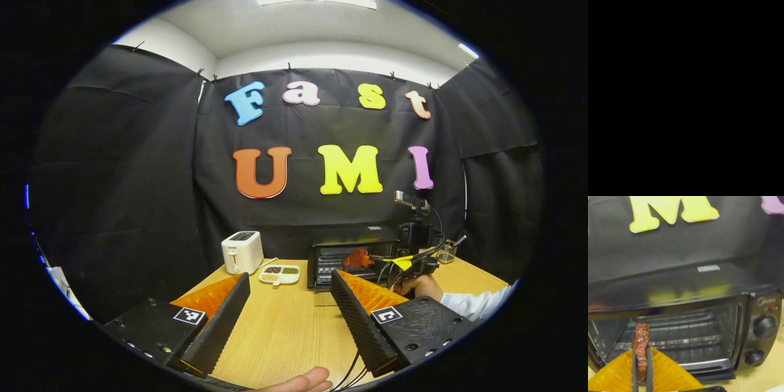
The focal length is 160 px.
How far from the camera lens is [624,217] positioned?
488 mm

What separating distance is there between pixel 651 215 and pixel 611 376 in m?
0.583

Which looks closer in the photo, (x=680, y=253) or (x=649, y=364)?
(x=649, y=364)

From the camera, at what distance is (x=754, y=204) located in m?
0.512

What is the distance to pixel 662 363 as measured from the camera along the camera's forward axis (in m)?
0.114

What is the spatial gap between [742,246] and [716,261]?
132mm

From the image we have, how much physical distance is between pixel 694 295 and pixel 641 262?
1.295 feet

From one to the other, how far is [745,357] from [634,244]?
1.729 ft

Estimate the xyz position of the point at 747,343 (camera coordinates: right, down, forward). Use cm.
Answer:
(10.6, 8.9, 23.0)

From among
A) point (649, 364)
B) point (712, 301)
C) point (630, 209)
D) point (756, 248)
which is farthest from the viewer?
point (756, 248)

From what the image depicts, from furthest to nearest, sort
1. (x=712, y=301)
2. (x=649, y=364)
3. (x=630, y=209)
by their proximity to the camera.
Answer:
1. (x=630, y=209)
2. (x=712, y=301)
3. (x=649, y=364)

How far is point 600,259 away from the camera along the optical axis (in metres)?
0.525

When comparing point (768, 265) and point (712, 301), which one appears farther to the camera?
point (768, 265)

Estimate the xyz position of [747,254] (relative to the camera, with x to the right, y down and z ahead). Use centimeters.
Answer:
(26.1, -17.2, 57.8)

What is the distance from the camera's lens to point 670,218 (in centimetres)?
51.2

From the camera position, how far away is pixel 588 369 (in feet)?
1.003

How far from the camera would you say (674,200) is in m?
0.490

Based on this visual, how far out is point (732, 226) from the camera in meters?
0.540

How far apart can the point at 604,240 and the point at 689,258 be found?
0.342 m

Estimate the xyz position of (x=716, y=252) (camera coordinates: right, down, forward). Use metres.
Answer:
(0.125, -0.174, 0.568)

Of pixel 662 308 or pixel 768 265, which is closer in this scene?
pixel 662 308

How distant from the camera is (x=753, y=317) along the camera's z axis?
21.0 centimetres

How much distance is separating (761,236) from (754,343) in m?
0.527
